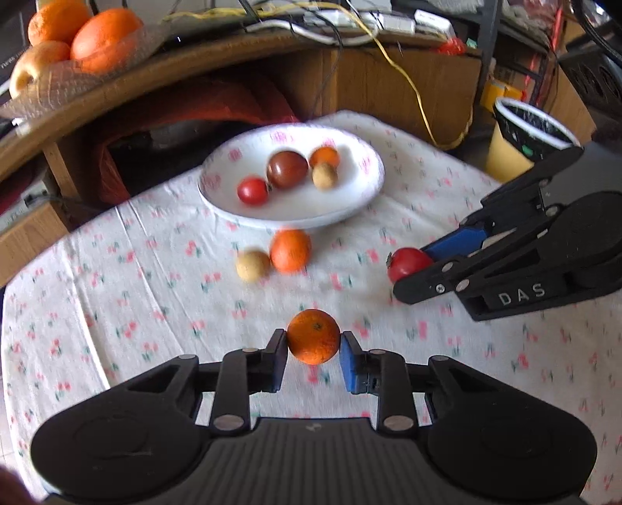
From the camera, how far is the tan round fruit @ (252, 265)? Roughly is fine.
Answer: around 0.21 m
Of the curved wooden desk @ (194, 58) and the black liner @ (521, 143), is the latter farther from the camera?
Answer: yes
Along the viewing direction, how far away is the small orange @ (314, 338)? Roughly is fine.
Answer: around 0.15 m
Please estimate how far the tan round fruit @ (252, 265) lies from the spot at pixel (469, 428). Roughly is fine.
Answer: around 0.18 m
